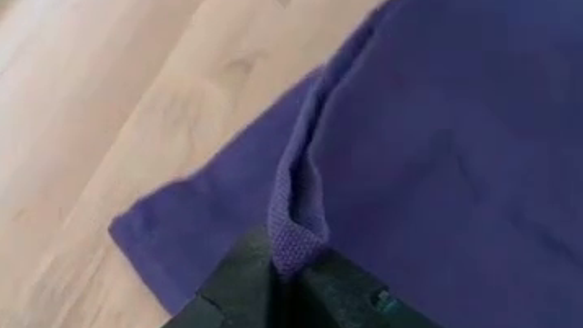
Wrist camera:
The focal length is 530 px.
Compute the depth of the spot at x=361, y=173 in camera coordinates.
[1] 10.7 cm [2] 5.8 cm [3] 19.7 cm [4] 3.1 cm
[3]
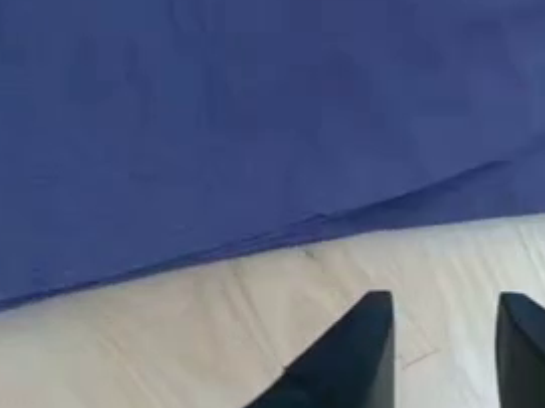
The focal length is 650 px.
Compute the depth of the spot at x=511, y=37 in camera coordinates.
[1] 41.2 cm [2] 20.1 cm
[2]
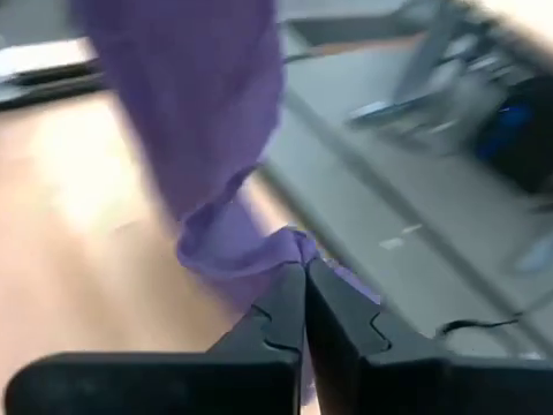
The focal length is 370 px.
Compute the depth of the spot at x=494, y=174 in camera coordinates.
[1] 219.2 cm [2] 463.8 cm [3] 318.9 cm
[1]
